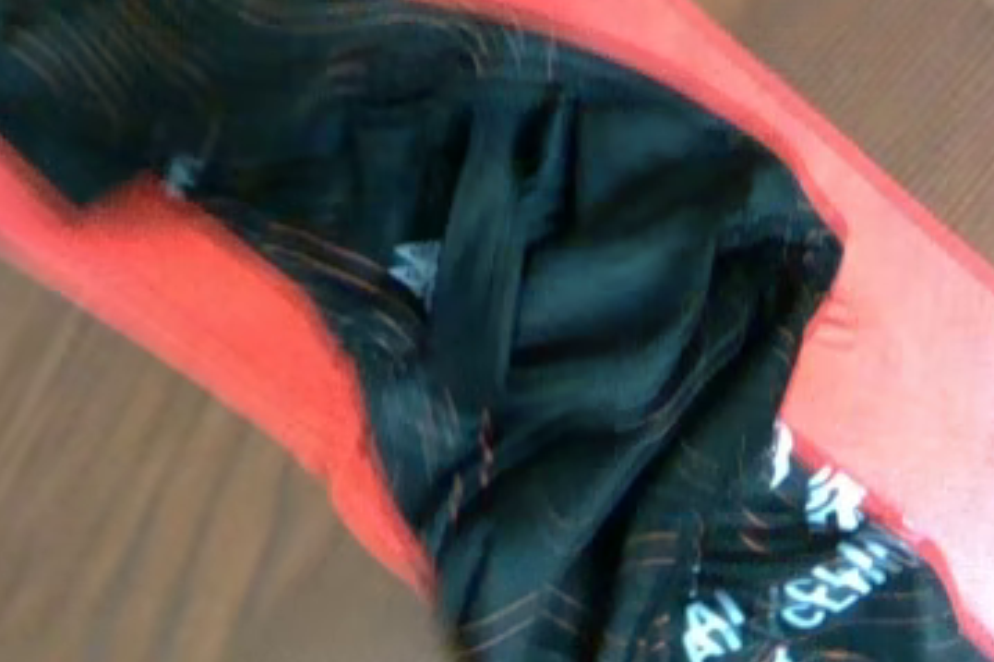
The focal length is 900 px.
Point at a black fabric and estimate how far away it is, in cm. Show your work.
Position in the image: (560, 253)
Opposite edges: (409, 520), (811, 212)
Size in pixels = sqrt((811 - 409)^2 + (520 - 212)^2) = 506 px
Physical size: about 17.1 cm
Distance from the camera = focal length * physical size / size in pixels = 900 * 17.1 / 506 = 30.4 cm
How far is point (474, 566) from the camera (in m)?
0.30
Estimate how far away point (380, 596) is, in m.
0.30
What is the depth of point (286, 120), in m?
0.31
